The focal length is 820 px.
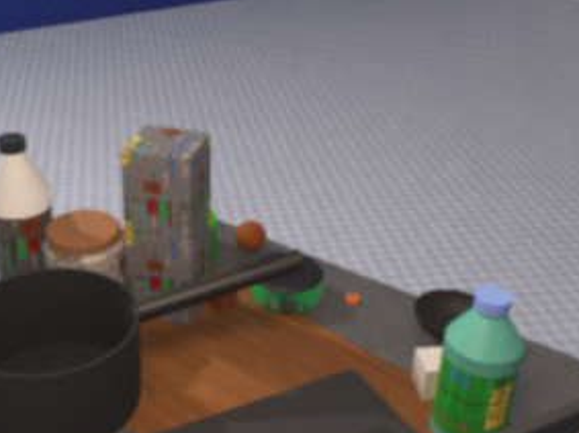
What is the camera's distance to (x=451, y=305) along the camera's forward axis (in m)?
0.945

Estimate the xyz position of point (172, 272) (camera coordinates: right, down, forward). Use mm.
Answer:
(-125, 61, 874)

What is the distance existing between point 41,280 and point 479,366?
43.1 centimetres

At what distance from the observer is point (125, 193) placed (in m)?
0.839

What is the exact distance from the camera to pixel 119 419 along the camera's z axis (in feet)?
2.459

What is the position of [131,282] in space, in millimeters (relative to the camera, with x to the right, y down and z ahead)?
(-173, 73, 893)

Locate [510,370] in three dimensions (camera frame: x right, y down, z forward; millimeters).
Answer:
(188, 132, 714)

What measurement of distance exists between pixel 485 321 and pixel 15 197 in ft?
1.602

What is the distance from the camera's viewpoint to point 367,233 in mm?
2397

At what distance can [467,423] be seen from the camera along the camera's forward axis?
0.739 meters

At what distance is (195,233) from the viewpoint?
0.864m

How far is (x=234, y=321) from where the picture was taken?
3.000ft

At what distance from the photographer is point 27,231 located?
2.852 ft

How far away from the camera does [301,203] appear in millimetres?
2543
